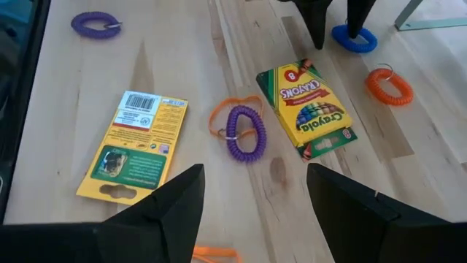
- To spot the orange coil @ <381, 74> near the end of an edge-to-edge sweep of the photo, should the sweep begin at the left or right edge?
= left
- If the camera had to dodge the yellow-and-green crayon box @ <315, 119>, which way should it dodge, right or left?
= left
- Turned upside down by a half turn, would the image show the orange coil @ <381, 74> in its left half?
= yes
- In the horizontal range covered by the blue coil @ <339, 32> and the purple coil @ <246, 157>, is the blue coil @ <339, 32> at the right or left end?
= right
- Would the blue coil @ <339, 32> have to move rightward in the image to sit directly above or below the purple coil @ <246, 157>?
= no
